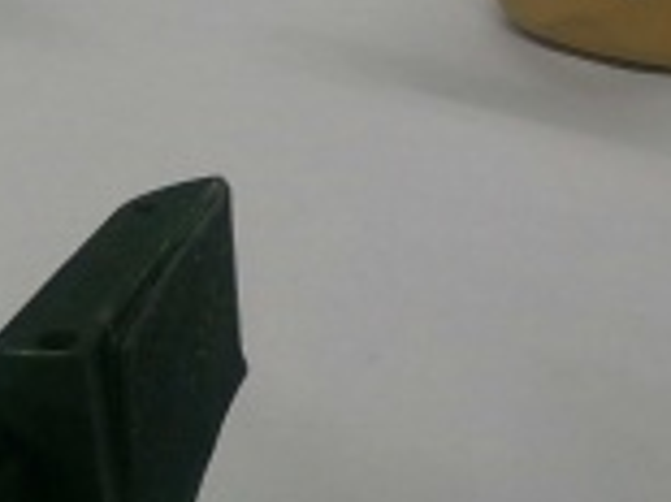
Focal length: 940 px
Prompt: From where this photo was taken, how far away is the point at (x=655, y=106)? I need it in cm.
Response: 23.6

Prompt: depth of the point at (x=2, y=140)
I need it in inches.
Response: 10.5

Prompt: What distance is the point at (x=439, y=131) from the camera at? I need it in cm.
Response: 24.0

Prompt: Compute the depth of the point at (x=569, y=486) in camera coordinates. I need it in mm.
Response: 160

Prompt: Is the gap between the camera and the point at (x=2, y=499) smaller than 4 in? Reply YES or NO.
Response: YES

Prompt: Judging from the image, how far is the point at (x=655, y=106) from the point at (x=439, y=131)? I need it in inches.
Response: 2.2

